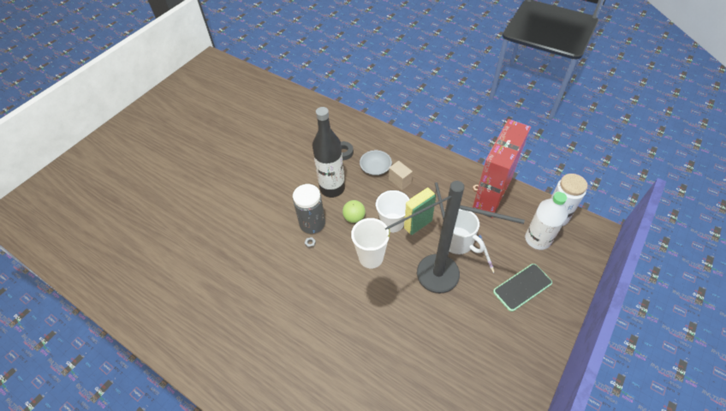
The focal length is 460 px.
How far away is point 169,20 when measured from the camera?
5.232 ft

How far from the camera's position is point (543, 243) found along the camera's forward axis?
1.20 metres

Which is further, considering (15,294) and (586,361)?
(15,294)

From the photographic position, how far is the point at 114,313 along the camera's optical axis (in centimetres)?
114.9

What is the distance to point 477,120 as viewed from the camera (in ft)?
9.21

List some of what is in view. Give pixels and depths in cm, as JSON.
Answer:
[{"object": "phone", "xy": [522, 287], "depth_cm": 115.1}, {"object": "block", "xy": [400, 175], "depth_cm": 131.5}, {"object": "jar", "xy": [309, 209], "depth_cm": 117.5}, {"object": "sponge", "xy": [417, 205], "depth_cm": 108.4}]

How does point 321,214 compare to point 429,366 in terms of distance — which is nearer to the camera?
point 429,366

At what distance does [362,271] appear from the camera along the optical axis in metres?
1.20

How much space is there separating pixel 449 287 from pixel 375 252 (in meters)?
0.39

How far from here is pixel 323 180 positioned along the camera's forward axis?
1.28 meters

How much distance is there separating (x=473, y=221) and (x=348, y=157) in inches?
17.51

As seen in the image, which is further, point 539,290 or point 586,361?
point 539,290

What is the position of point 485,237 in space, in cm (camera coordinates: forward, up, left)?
(124.8, -8.7, -33.4)

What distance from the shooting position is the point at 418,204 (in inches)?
42.83

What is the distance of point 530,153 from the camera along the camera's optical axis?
8.646 feet

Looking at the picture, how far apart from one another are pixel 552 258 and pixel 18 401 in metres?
2.17

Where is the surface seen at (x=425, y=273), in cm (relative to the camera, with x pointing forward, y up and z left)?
(117.4, -17.4, -16.1)

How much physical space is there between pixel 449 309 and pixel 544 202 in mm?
352
